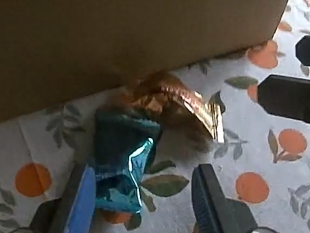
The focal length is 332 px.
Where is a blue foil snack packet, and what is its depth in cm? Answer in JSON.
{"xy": [120, 165], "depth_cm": 16.5}
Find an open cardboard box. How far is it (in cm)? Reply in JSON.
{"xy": [61, 12], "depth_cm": 15.3}
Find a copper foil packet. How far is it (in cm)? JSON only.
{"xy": [183, 106], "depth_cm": 18.9}
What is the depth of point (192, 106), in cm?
19.0
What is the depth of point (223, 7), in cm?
20.7
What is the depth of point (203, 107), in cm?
19.6
